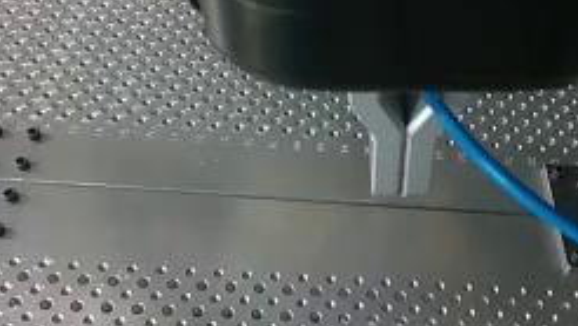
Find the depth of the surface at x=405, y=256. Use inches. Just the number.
20.8
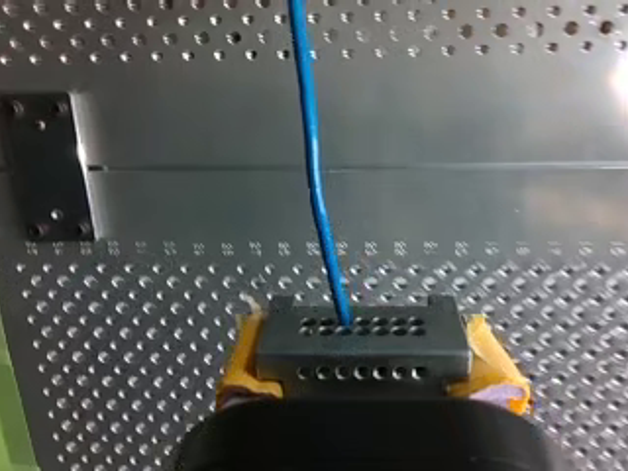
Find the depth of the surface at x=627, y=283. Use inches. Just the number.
14.9
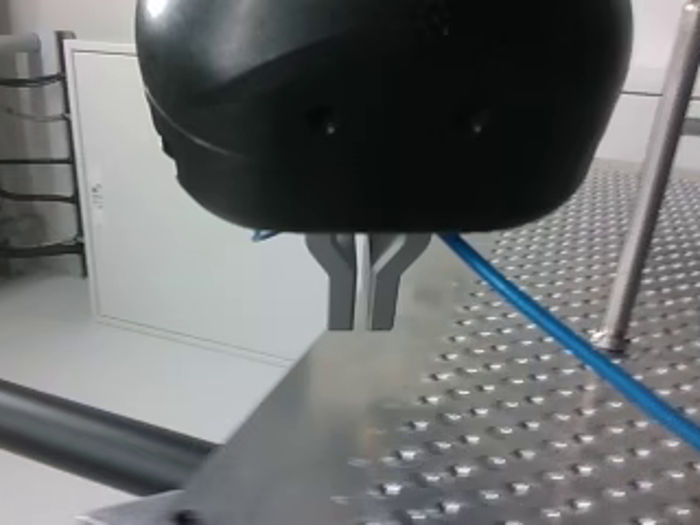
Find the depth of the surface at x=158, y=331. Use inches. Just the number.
66.4
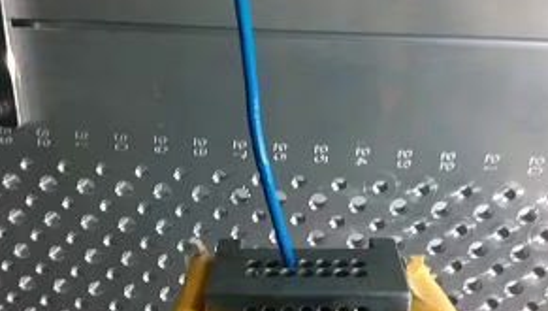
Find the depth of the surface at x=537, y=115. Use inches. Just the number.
10.0
